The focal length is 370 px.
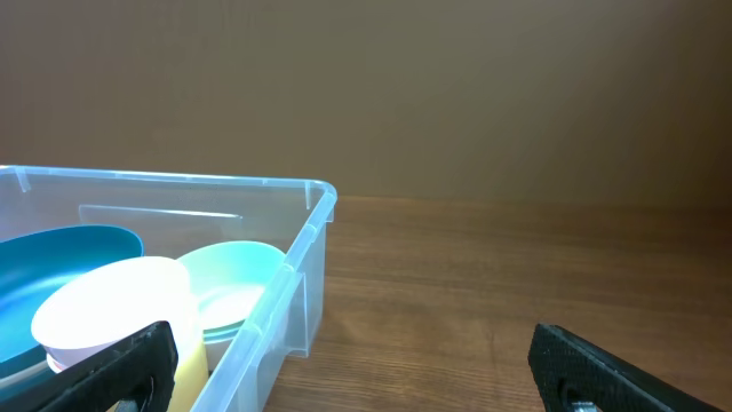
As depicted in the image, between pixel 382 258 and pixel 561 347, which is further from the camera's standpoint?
pixel 382 258

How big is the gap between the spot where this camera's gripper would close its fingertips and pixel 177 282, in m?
0.17

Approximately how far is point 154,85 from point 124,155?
0.15 metres

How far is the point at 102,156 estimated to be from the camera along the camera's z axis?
26.29 inches

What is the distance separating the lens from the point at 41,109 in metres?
0.64

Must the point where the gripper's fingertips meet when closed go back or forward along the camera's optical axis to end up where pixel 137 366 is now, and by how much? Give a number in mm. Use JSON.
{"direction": "back", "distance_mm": 18}

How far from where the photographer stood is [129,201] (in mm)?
388

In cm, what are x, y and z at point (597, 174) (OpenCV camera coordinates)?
(37.1, -4.8, 58.2)

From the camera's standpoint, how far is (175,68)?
1.900 ft

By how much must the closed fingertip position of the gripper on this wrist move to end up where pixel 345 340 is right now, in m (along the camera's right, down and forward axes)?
(-0.015, 0.092, 0.252)

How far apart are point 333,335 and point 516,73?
43.6cm

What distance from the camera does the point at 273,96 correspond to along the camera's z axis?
582mm

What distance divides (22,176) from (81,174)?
0.07 m

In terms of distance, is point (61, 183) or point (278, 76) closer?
point (61, 183)

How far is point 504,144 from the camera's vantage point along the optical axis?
0.58 meters

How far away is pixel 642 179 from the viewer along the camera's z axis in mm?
577

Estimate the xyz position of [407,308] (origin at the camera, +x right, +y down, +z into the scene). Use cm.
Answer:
(4.7, 10.8, 38.5)

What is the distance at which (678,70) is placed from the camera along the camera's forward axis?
505mm

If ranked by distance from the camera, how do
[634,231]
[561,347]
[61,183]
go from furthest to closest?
[634,231] → [61,183] → [561,347]

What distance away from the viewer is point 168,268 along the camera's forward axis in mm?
231

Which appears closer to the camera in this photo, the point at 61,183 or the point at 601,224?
the point at 61,183

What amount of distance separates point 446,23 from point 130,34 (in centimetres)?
47.4

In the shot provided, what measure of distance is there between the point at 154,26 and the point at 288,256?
51.4cm

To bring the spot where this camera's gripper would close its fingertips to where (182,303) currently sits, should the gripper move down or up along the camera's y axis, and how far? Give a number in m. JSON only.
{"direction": "down", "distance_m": 0.022}

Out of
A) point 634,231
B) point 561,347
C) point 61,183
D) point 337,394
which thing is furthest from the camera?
point 634,231

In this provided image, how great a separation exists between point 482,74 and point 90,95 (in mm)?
634

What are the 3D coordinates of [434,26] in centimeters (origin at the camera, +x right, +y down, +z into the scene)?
(9.9, -24.7, 51.3)
